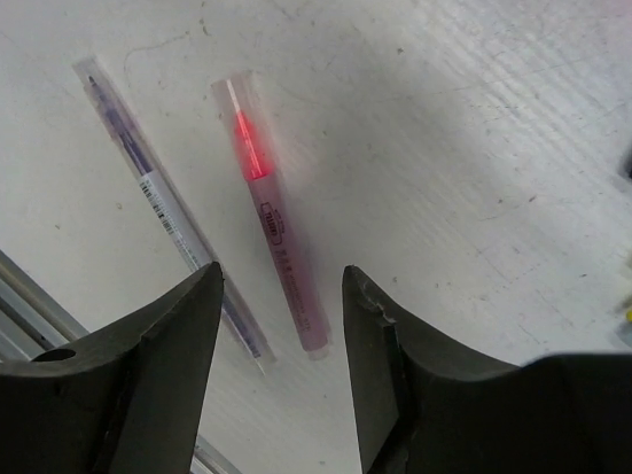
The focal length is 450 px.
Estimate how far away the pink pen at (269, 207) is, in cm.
19.0
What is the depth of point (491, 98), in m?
0.154
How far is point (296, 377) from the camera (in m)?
0.206
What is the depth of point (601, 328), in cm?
16.7
